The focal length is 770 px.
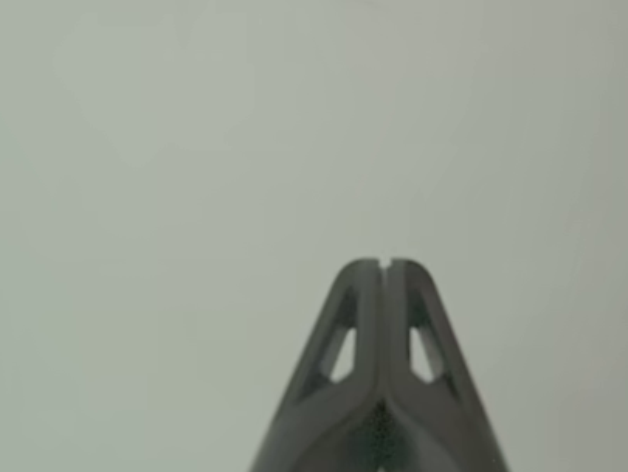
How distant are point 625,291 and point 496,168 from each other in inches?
6.84

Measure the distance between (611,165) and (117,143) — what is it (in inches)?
15.68

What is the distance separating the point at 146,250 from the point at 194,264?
41 mm

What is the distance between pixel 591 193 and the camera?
60.8cm

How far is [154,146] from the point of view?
0.602m

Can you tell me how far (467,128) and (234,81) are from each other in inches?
7.25

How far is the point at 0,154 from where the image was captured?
1.994 feet

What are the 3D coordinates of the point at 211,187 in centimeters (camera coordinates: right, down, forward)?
(-8.5, -4.0, 61.7)

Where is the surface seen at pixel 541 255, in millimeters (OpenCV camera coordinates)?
(194, 17, 636)

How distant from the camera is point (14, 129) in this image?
0.599 m

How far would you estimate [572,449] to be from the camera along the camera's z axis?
28.77 inches

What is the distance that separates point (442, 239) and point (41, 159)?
329 millimetres

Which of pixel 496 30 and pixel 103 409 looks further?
pixel 103 409

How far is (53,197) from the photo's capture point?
62.4 centimetres

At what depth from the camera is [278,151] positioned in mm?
600

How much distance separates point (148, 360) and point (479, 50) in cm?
39.8

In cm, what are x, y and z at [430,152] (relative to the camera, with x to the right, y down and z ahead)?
(9.0, -6.7, 59.7)

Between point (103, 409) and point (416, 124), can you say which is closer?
point (416, 124)

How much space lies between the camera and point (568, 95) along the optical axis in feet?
1.879

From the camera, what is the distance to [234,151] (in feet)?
1.973
